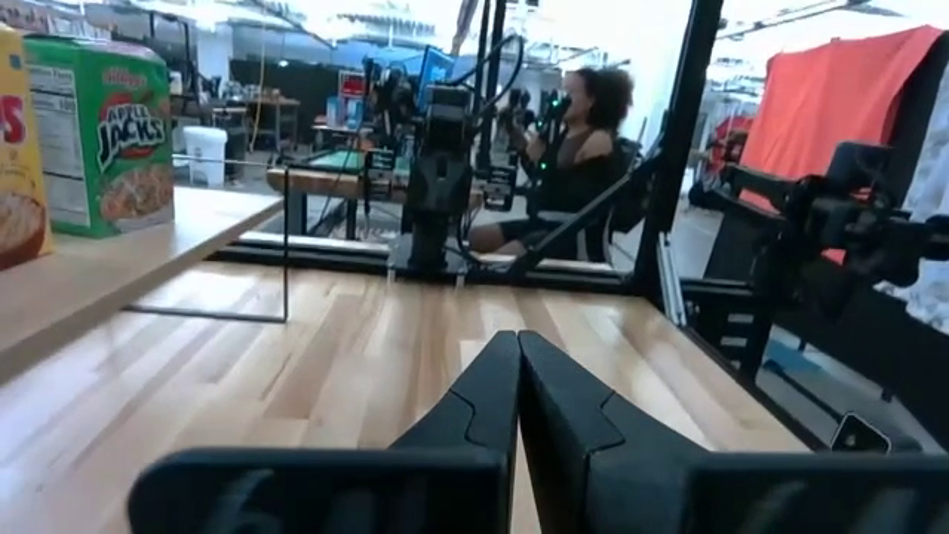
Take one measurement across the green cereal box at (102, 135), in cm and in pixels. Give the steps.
Actual size ≈ 12.6 cm
Edge pixels: (94, 42), (112, 235)
Size in the image = √((112 - 94)² + (235 - 42)²) = 194 px
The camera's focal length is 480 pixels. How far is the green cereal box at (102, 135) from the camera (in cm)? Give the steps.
Depth = focal length · actual size / size in the image = 480 · 12.6 / 194 = 31.2 cm
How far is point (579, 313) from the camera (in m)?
0.71
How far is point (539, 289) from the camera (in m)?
0.79
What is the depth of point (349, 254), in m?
0.81
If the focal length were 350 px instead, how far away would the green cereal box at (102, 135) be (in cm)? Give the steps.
Depth = focal length · actual size / size in the image = 350 · 12.6 / 194 = 22.7 cm
